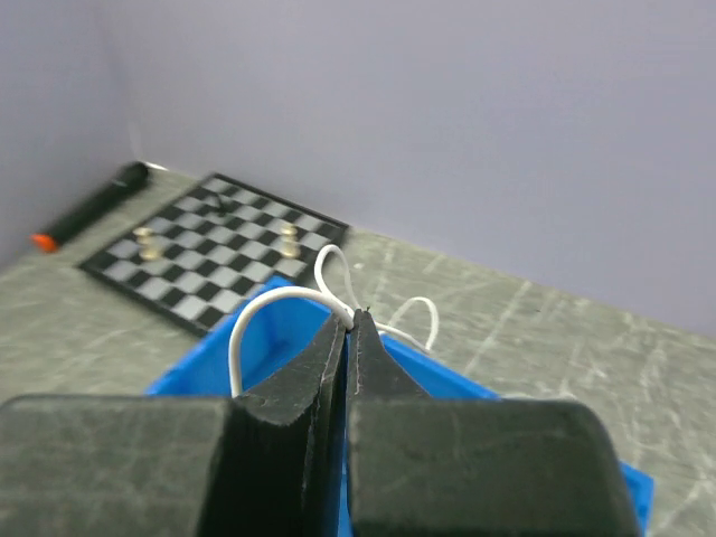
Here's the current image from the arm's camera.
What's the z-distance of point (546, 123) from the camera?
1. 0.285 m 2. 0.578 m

2

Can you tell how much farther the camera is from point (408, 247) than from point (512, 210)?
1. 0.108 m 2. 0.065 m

1

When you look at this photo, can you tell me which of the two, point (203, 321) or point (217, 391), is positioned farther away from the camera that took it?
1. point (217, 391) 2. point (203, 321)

2

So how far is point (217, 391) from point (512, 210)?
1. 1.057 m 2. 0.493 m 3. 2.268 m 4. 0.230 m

2

